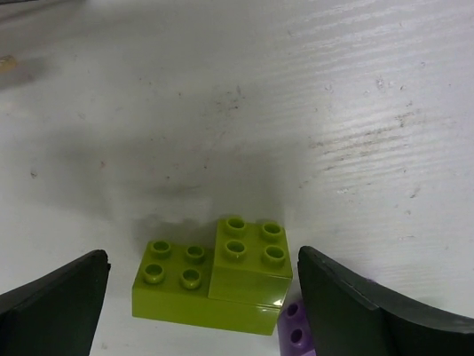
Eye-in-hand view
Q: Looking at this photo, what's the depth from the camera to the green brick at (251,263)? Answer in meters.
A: approximately 0.141 m
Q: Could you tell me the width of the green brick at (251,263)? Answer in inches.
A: approximately 1.2 in
